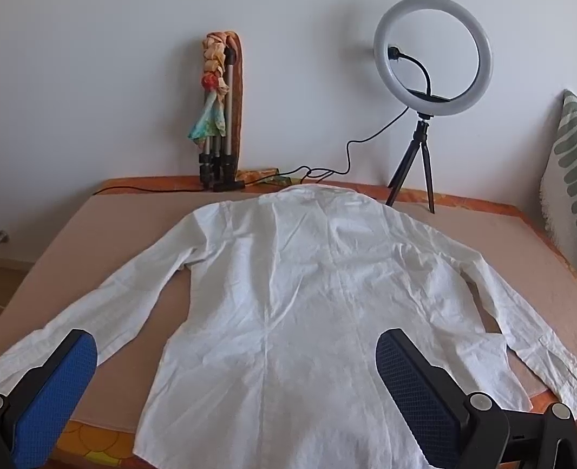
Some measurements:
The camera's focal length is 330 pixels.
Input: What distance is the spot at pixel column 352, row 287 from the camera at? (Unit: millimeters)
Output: 476 millimeters.
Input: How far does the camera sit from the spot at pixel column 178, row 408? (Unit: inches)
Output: 11.4 inches.
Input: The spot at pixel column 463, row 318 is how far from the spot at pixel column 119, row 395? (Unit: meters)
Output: 0.472 meters.
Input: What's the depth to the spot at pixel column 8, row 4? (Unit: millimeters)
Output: 444 millimeters.
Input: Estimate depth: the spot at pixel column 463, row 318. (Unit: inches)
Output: 17.5 inches.
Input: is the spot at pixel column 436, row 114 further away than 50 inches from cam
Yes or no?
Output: No.
